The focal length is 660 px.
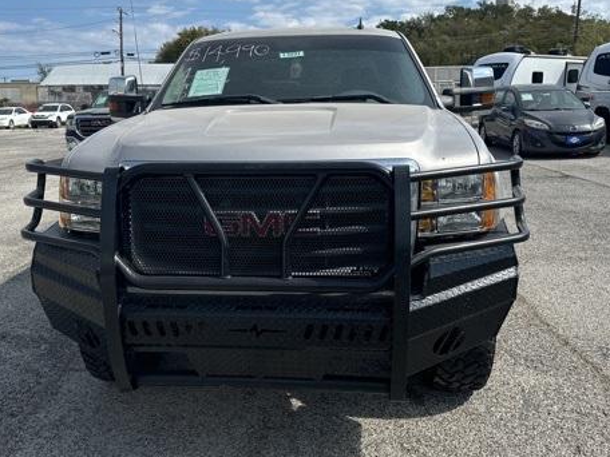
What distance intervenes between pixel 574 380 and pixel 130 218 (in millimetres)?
2491

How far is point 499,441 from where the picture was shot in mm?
2934

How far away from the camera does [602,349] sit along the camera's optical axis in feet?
13.0

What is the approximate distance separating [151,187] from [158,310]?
462 millimetres

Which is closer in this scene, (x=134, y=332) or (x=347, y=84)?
(x=134, y=332)

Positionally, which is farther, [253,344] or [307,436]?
[307,436]

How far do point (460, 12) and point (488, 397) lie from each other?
254 ft

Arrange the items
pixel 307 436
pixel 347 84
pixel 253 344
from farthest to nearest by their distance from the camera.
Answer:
pixel 347 84
pixel 307 436
pixel 253 344

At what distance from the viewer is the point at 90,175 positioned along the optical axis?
2.55m

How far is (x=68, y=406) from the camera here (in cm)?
322

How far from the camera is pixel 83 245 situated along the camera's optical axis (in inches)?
99.7

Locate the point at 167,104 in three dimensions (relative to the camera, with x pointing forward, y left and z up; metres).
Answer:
(3.94, 0.83, 0.75)

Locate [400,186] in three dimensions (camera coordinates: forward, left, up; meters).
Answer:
(2.33, -0.34, 0.15)

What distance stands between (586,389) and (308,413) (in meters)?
1.44

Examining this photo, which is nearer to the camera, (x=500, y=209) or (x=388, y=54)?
(x=500, y=209)

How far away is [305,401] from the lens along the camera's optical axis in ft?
10.8

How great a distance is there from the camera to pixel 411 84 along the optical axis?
12.8ft

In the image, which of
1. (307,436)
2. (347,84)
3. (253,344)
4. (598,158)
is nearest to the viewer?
(253,344)

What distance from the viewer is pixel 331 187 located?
2.38m

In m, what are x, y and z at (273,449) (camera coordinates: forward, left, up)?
(2.87, 0.14, -0.97)

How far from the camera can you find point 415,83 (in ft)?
12.8

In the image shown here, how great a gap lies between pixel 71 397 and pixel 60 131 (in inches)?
1496

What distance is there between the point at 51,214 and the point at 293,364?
20.9 feet
